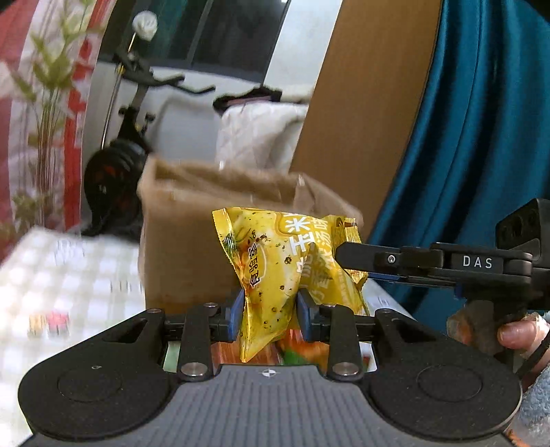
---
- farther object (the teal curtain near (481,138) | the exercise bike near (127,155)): the exercise bike
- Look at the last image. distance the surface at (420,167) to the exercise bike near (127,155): 1.20 m
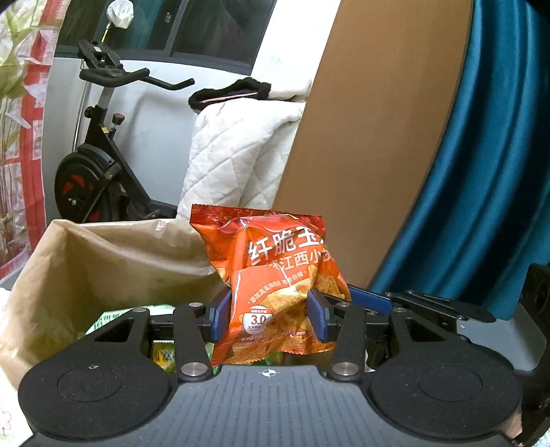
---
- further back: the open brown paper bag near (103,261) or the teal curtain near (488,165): the teal curtain
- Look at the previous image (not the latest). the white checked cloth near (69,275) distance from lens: 0.34 m
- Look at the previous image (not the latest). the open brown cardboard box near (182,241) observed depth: 0.25 m
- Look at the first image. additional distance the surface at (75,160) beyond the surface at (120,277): 0.40 m
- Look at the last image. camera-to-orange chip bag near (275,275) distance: 0.15 m
